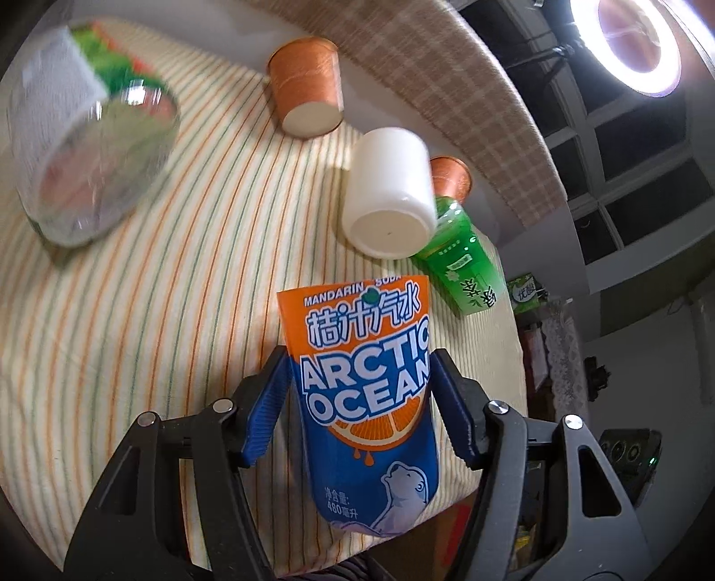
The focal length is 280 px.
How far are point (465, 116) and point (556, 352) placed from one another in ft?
3.488

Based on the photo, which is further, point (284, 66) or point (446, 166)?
point (446, 166)

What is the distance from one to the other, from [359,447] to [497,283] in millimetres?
237

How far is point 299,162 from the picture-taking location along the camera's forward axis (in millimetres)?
210

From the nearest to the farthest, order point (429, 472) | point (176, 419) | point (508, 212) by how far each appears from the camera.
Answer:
point (176, 419), point (429, 472), point (508, 212)

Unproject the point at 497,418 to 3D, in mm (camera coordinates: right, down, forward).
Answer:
(43, 42, 70)

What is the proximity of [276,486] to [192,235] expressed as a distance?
144 millimetres

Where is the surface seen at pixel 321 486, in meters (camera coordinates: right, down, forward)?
(-0.016, 0.087, 0.093)

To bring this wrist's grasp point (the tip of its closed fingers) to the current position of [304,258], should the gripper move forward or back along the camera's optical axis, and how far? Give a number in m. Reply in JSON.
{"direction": "forward", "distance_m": 0.051}

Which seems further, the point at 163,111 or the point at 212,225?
the point at 212,225

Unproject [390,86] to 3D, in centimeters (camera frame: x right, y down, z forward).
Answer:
(3.9, -24.1, 27.6)

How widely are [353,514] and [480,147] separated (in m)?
0.450

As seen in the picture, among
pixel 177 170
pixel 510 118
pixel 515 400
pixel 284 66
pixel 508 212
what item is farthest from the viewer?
pixel 508 212

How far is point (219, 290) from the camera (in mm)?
134

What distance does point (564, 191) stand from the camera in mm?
423

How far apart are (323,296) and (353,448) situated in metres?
0.057

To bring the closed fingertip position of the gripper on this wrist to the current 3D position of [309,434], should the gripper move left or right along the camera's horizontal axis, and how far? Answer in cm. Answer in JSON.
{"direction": "left", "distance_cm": 2.0}

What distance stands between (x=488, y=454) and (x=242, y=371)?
0.384 ft

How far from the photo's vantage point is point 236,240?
0.150 metres

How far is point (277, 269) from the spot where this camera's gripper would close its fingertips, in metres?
0.074

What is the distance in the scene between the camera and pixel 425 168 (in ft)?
0.681

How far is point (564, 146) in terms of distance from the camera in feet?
3.517

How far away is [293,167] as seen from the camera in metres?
0.203

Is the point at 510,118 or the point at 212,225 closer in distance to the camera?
the point at 212,225

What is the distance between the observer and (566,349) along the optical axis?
0.896m

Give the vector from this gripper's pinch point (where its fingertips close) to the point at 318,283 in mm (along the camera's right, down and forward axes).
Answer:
(-27, -34, 52)

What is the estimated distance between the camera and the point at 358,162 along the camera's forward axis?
20.2cm
